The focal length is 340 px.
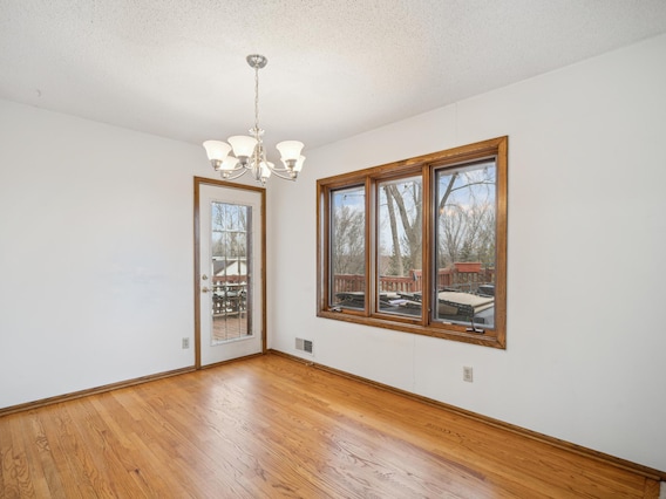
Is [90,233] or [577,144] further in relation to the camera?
[90,233]

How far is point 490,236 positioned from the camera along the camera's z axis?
289cm

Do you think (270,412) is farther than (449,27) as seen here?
Yes

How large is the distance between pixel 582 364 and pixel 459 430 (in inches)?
38.1

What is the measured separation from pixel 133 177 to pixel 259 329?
239 cm

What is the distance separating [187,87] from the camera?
2584mm

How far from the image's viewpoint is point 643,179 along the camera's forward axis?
7.13ft

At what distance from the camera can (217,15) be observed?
5.97ft

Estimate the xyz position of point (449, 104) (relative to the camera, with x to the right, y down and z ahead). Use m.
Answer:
(1.01, -1.26, 3.00)

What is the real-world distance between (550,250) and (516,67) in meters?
1.31

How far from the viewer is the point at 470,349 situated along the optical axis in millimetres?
2843

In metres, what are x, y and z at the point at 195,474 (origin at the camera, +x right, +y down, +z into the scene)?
(-0.83, 1.35, 2.00)

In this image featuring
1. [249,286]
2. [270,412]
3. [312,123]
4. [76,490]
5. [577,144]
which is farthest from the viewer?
[249,286]

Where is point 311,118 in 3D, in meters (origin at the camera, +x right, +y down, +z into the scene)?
(-0.21, -1.25, 3.24)

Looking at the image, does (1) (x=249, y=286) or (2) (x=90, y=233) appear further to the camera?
(1) (x=249, y=286)

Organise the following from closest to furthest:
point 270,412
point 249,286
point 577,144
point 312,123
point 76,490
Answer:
1. point 76,490
2. point 577,144
3. point 270,412
4. point 312,123
5. point 249,286

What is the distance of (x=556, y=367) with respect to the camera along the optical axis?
245 centimetres

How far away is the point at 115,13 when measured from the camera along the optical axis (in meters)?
1.79

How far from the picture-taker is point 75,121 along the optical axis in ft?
10.1

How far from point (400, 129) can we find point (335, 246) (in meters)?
1.51

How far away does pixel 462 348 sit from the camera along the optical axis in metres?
2.89

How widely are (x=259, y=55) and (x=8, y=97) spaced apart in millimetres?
2268

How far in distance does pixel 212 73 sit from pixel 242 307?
283 cm
